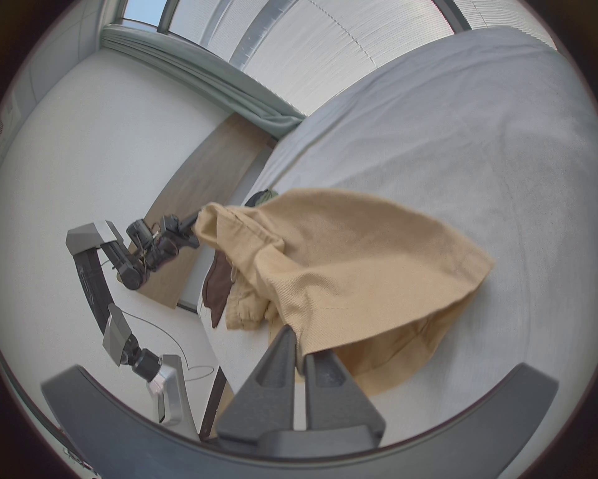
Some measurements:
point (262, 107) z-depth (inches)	39
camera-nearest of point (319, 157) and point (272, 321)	point (272, 321)
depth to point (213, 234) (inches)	12
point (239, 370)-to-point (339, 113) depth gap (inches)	11
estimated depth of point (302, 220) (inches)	9
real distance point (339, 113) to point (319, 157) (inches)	12
